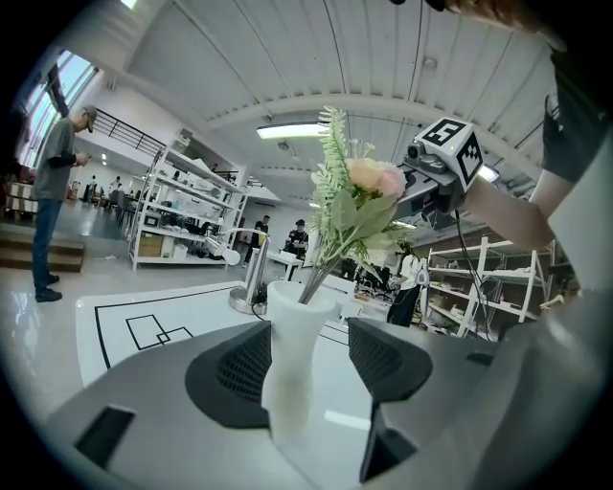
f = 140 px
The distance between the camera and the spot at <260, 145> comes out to 273 cm.
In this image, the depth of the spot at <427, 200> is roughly 16 cm.
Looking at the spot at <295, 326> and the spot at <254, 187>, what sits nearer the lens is the spot at <295, 326>.
